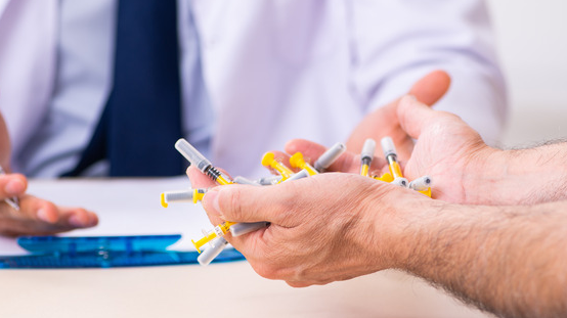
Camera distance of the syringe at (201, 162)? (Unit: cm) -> ~72.0 centimeters
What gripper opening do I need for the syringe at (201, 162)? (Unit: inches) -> ~0.4 inches
